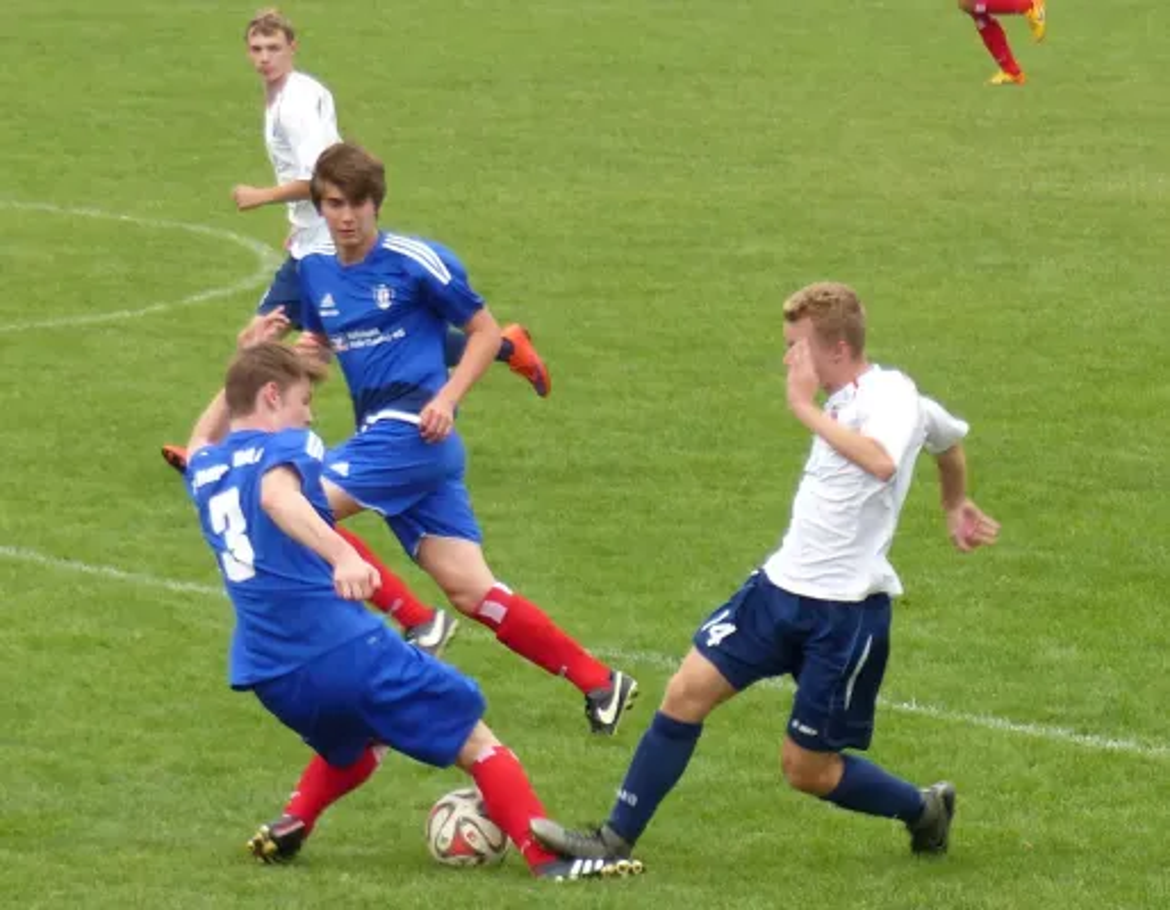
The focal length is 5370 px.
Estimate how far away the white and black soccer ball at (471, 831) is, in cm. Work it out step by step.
Endpoints: (426, 839), (508, 840)
Actual size: about 25.8 cm
Apparent size = sqrt((508 - 426)^2 + (840 - 839)^2) = 82 px
Depth = focal length * actual size / apparent size = 5370 * 25.8 / 82 = 1689.6 cm
